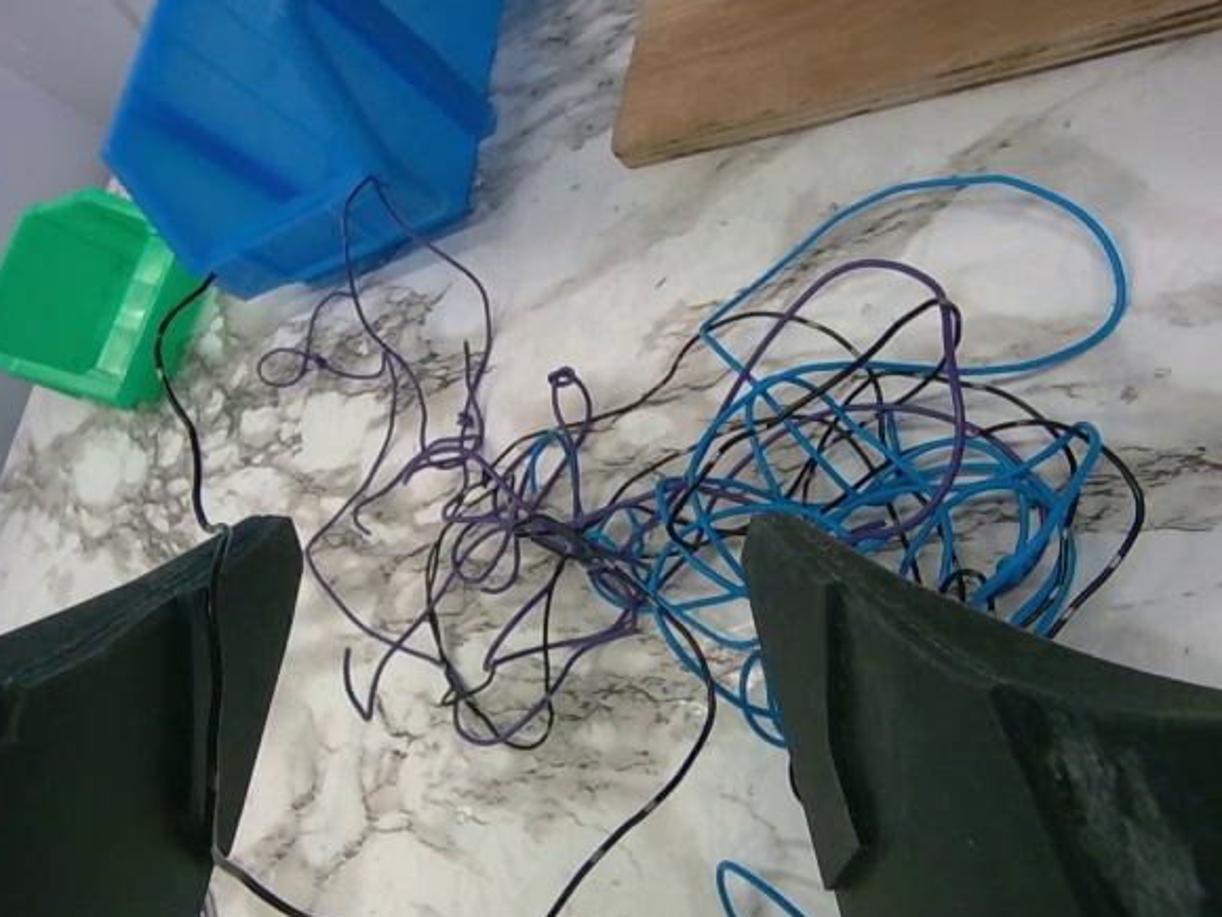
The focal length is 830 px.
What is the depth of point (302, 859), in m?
0.307
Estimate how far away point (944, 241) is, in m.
0.230
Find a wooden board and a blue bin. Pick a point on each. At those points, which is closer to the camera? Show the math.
Wooden board: at (784, 22), depth: about 27.8 cm
Blue bin: at (317, 53), depth: about 30.7 cm
Compare the depths: 27.8 < 30.7
Closer to the camera: wooden board
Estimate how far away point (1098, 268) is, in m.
0.202
